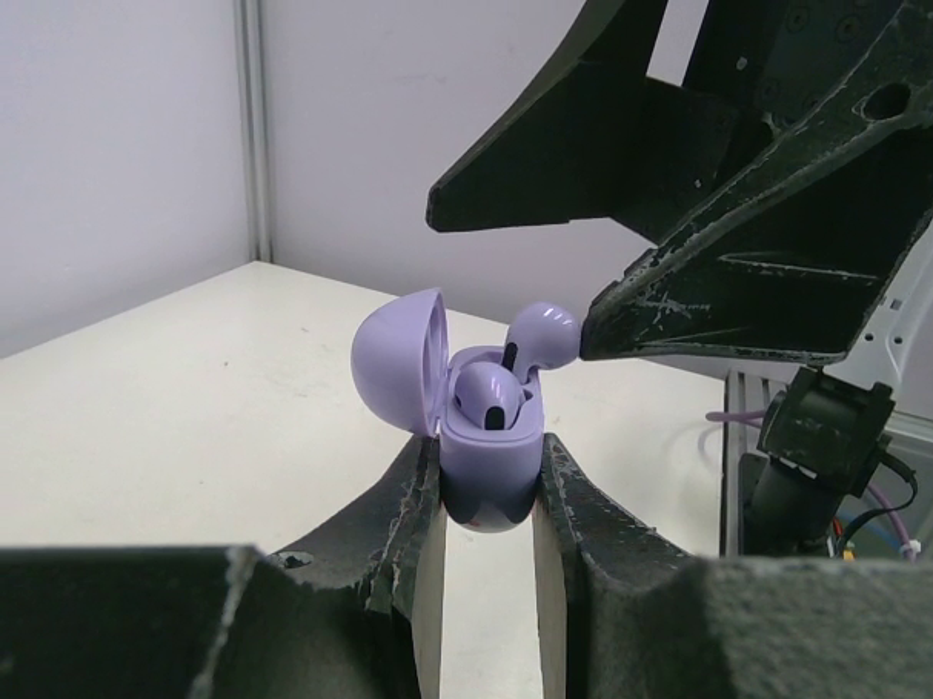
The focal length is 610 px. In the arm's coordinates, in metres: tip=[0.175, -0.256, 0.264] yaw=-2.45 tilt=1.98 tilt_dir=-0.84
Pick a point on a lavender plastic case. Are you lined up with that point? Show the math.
Lavender plastic case: pixel (489, 443)
Where the gripper would land, going straight down: below the image
Gap right in the image: about -0.003 m
Gap up in the image: about -0.033 m (measured in the arm's xy plane; from this camera angle, the point appears above the landing spot)
Image right, in the arm's axes = (cos(yaw), sin(yaw)) = (cos(-2.45), sin(-2.45)) = (-0.770, -0.638)
Image up, in the arm's axes = (-sin(yaw), cos(yaw)) = (0.638, -0.770)
Move = gap right * image right + gap up * image up = -0.003 * (-0.770, -0.638) + (-0.033) * (0.638, -0.770) = (-0.019, 0.027) m
Target = tip + move = (0.175, -0.256) + (-0.019, 0.027) = (0.156, -0.229) m
Distance to move = sqrt((-0.019)^2 + 0.027^2) = 0.033 m
Lined up (within 0.02 m)? 0.033 >= 0.02, so no
